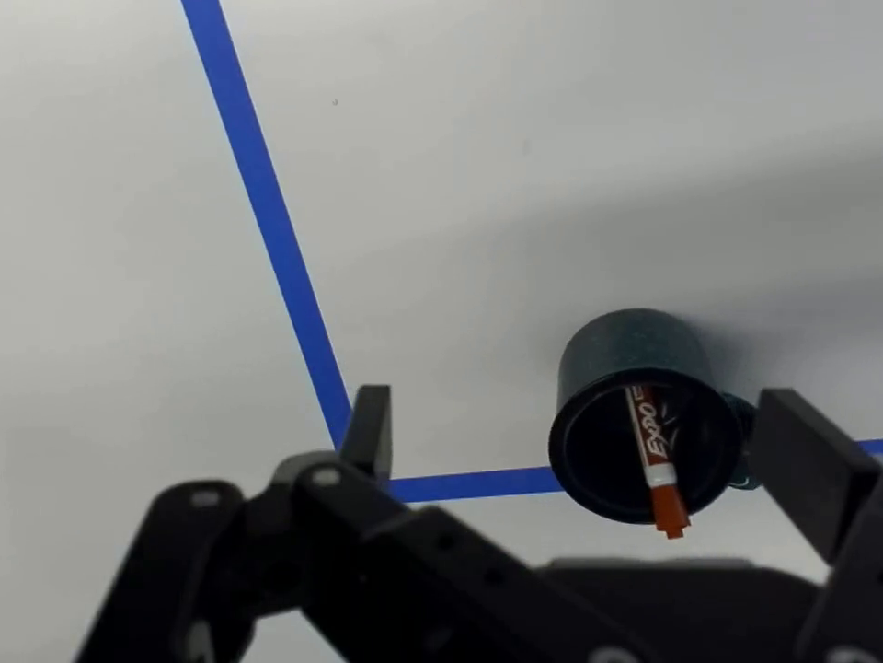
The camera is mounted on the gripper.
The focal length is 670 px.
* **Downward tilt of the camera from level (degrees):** 61
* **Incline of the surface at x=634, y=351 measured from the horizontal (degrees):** 85
